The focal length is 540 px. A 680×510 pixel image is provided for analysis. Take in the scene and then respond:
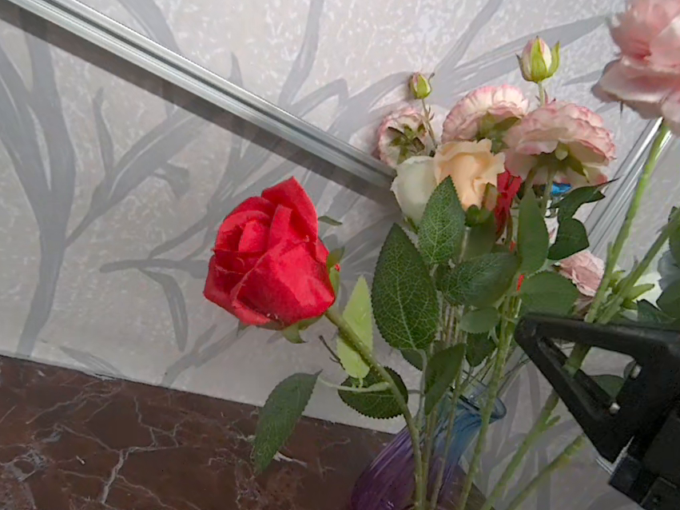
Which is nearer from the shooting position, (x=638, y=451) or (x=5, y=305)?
(x=638, y=451)

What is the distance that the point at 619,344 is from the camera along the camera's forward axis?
0.955 feet

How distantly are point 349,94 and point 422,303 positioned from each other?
47.1 cm

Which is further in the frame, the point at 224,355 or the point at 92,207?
the point at 224,355

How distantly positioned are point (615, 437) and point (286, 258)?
0.195 metres

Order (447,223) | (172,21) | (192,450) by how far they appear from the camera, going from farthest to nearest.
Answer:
1. (192,450)
2. (172,21)
3. (447,223)

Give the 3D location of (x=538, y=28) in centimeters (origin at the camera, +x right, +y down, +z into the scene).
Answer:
(27.1, -29.6, 82.6)

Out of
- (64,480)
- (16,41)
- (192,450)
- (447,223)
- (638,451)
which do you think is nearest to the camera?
(638,451)

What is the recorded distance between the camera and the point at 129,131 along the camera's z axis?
0.624 metres

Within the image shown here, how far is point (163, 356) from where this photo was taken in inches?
29.85

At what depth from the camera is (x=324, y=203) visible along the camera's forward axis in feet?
2.584

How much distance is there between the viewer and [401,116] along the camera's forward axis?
2.431 feet

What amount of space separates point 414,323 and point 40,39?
0.496 m

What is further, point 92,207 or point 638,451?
point 92,207

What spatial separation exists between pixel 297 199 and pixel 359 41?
0.538m

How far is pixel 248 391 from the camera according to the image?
842 millimetres

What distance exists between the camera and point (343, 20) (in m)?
0.695

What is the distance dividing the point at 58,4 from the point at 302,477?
1.998ft

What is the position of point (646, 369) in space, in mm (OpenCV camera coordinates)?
(145, 53, 283)

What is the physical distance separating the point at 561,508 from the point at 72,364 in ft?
2.644

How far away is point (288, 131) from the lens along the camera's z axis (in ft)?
2.235

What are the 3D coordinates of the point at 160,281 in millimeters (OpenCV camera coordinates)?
(-252, 35, 714)

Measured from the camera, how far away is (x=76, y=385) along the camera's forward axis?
0.634 metres
